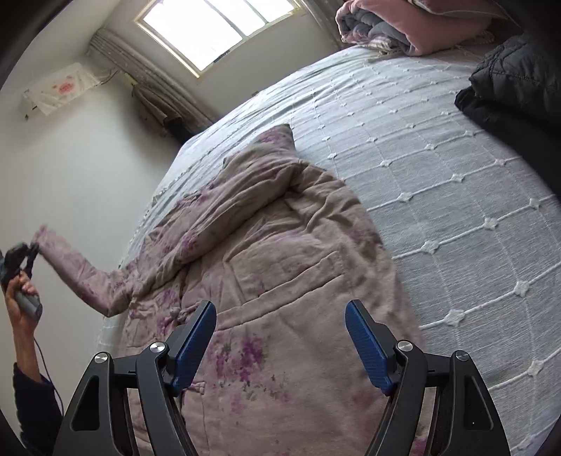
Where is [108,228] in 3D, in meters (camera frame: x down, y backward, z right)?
(-0.128, -1.247, -1.311)

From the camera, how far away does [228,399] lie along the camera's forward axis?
161 millimetres

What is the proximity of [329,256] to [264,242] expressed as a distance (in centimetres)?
8.8

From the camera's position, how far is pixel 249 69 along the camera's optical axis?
160.6 centimetres

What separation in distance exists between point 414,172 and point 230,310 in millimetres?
263

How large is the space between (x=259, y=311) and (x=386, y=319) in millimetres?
116

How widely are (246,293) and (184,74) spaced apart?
2.50 m

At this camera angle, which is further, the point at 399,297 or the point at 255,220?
the point at 255,220

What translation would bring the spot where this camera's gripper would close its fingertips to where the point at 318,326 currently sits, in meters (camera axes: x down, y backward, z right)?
(0.023, -0.020, 0.026)

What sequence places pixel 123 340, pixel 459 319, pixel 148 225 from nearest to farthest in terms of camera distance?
pixel 459 319 → pixel 123 340 → pixel 148 225

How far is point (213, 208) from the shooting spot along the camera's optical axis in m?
0.32

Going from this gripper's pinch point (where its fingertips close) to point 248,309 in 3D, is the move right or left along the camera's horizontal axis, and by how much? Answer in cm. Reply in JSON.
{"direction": "left", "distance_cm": 3.4}

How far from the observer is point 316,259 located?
0.18 metres

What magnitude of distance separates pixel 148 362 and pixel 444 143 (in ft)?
1.12

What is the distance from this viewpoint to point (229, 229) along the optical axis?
29.7 cm

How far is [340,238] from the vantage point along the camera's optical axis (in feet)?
0.58

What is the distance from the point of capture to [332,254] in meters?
0.17

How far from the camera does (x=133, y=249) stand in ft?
2.31

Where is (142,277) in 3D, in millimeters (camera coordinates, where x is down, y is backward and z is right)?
(71, -404, -308)

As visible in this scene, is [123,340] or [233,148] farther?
[233,148]

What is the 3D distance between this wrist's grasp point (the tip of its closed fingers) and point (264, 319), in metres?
0.07

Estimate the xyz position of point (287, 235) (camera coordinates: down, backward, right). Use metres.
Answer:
(-0.011, -0.228, 0.007)

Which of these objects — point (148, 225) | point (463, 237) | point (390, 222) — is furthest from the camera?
point (148, 225)

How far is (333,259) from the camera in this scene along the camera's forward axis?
0.17 meters

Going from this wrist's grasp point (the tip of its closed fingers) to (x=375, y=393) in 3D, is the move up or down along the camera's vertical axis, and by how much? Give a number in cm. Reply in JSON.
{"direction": "down", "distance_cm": 5.1}

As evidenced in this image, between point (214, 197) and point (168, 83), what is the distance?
220.4cm
